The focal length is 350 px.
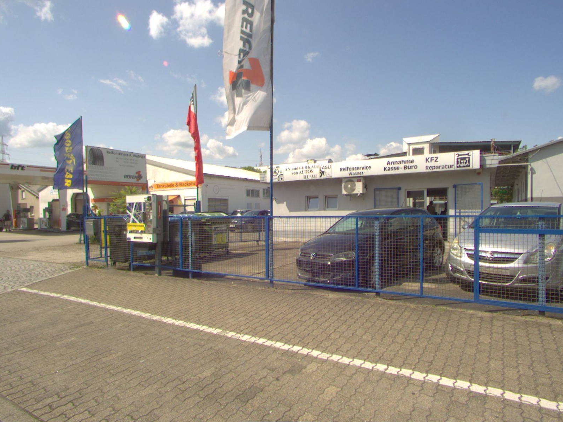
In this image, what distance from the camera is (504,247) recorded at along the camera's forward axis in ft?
16.5

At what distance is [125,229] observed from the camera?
875 cm

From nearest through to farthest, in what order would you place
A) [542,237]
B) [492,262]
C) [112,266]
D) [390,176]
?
1. [542,237]
2. [492,262]
3. [112,266]
4. [390,176]

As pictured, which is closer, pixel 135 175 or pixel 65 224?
pixel 135 175

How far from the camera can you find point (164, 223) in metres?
7.85

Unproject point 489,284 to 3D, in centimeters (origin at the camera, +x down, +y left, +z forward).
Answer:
(107, -316, 519)

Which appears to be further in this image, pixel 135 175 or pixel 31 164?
pixel 31 164

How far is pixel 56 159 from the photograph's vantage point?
16608mm

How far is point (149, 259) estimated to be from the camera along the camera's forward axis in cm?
954

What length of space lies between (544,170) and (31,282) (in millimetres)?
33061

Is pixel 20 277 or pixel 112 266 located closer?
pixel 20 277

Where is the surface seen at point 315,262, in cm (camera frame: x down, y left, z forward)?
(86, -60, 599)

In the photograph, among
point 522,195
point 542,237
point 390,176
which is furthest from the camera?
point 522,195

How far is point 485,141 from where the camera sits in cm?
6711

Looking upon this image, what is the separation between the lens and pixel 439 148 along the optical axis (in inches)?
2915

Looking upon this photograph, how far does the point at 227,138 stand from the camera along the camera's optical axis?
658cm

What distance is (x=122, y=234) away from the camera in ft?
28.6

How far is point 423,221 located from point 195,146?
390 inches

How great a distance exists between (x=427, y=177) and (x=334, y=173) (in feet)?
12.2

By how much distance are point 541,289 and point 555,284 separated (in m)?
0.26

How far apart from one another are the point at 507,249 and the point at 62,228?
31.3m

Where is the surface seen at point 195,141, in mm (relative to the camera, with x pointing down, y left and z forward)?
(-2402, 3120, 12593)

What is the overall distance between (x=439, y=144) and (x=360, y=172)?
66044 millimetres
